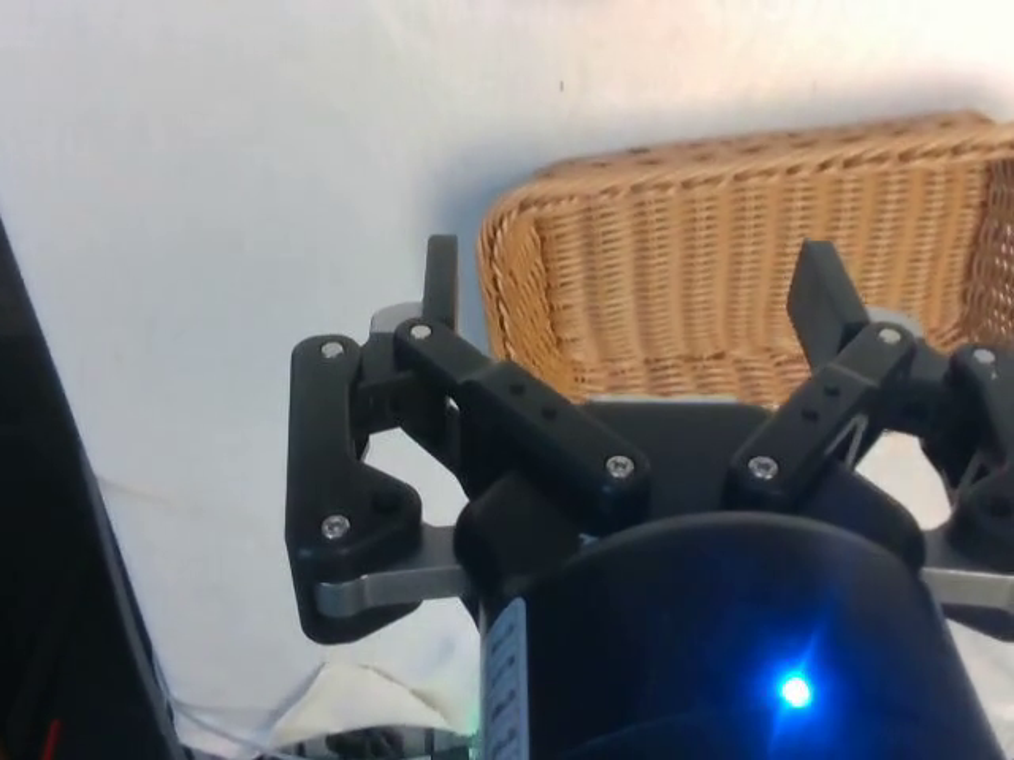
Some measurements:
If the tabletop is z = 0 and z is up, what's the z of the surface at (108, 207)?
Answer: about 0 millimetres
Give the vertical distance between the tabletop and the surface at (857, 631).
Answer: about 390 millimetres
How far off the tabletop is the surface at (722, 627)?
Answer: about 390 millimetres
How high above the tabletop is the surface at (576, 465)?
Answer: about 357 millimetres
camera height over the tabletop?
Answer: about 452 millimetres
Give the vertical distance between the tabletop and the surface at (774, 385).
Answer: about 26 millimetres
